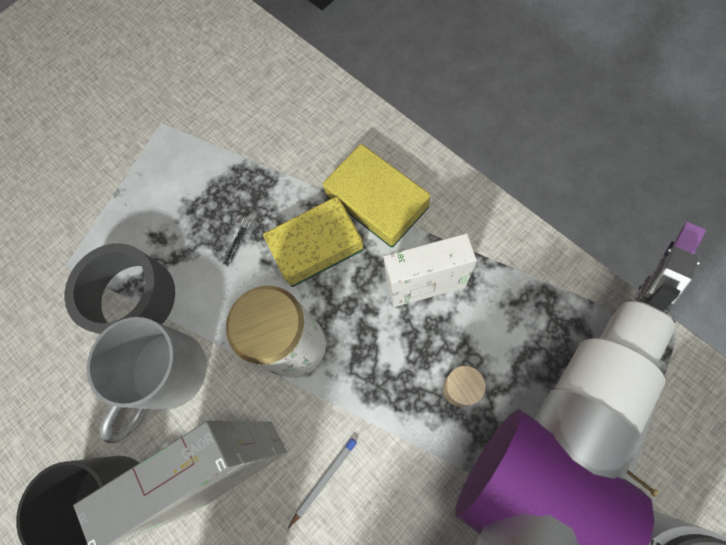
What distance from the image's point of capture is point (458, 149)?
1.38m

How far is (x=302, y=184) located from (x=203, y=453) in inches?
13.13

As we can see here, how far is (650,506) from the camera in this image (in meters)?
0.30

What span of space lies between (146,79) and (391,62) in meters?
1.01

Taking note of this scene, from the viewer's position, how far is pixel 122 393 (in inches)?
18.71

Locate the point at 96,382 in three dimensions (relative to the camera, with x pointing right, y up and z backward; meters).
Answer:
(-0.244, -0.101, -0.444)

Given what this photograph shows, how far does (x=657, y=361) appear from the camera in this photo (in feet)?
1.14

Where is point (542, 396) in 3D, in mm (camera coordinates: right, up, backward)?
(176, -122, -477)

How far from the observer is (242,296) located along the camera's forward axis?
406 mm

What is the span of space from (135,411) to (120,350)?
2.46 inches

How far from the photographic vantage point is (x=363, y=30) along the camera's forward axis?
1531 millimetres

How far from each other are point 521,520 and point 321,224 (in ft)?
1.08

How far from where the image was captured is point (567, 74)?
55.93 inches

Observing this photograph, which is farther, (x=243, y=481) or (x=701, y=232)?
(x=243, y=481)

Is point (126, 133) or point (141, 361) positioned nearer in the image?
point (141, 361)

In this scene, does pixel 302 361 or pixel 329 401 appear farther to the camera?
pixel 329 401

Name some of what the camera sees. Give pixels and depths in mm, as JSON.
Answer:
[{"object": "box", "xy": [429, 270], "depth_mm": 429}, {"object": "can", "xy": [275, 331], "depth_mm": 393}, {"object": "sponge", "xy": [314, 242], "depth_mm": 509}]

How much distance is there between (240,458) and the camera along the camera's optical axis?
350mm
